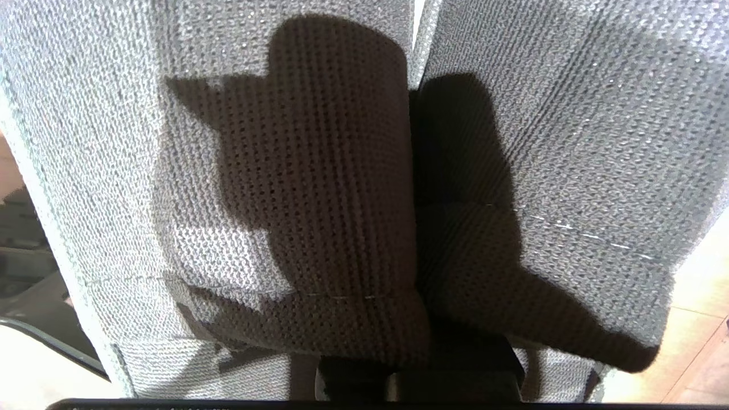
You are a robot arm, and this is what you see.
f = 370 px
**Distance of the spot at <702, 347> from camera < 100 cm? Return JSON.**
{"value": true}

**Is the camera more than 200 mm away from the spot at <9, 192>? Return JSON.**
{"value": true}

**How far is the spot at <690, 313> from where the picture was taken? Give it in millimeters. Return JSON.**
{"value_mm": 508}

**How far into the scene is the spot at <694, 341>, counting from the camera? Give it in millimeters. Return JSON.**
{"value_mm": 527}

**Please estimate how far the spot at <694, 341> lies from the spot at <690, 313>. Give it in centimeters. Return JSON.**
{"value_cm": 5.6}

